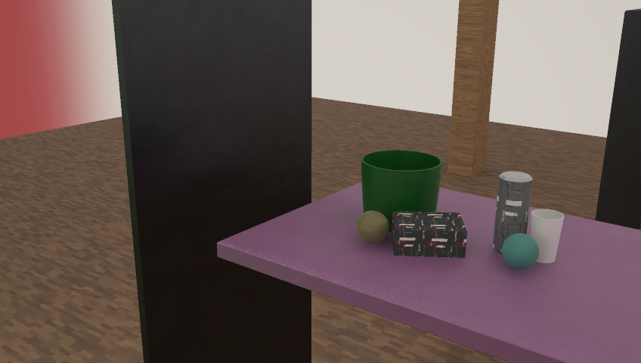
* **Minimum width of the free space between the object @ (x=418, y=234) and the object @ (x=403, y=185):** 10 mm
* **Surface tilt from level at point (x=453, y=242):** 90°
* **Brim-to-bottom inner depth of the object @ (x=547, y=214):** 75 mm
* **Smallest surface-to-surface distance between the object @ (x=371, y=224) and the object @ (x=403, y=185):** 28 mm
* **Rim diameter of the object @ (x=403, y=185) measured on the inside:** 144 mm
